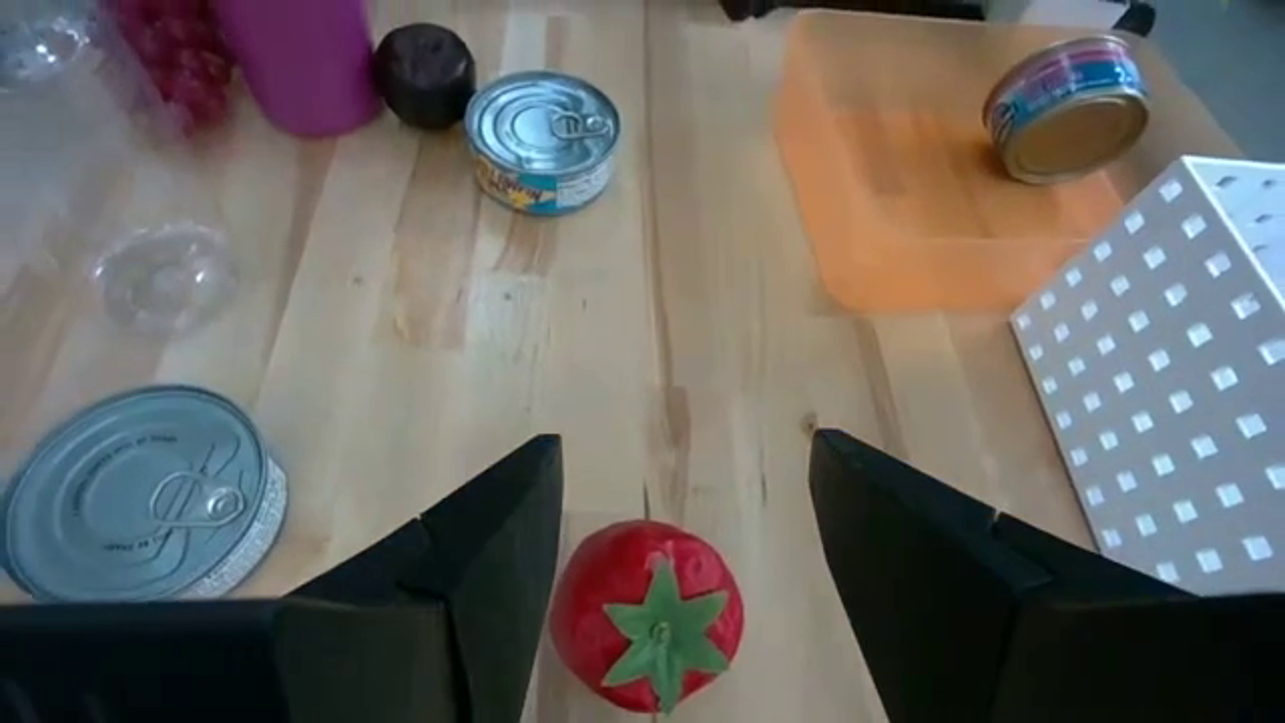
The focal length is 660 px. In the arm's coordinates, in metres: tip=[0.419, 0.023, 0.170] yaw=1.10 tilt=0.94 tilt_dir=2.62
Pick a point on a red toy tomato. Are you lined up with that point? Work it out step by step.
Red toy tomato: at (649, 611)
Going straight down, the gripper lands at: (642, 617)
Gap right in the image ≈ 0.002 m
Gap up in the image ≈ 0.002 m
Image right, in the arm's axes = (cos(yaw), sin(yaw)) = (cos(1.10), sin(1.10)) = (0.454, 0.891)
Image up, in the arm's axes = (-sin(yaw), cos(yaw)) = (-0.891, 0.454)
Move = gap right · image right + gap up · image up = 0.002 · (0.454, 0.891) + 0.002 · (-0.891, 0.454) = (-0.001, 0.003) m
New position = tip + move = (0.419, 0.023) + (-0.001, 0.003) = (0.418, 0.026) m
Distance to move = √((-0.001)² + 0.003²) = 0.003 m
Lined up (within 0.02 m)? 0.003 < 0.02, so yes
